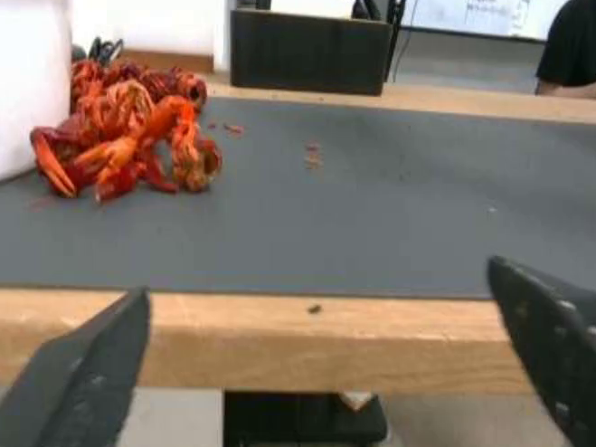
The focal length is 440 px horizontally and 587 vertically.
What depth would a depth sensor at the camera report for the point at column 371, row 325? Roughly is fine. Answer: approx. 18 centimeters
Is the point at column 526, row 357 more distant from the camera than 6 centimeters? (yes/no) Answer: yes
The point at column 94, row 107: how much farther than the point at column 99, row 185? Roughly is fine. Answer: approx. 8 centimeters
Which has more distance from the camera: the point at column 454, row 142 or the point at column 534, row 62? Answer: the point at column 534, row 62
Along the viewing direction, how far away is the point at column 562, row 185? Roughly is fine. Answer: approx. 35 centimeters
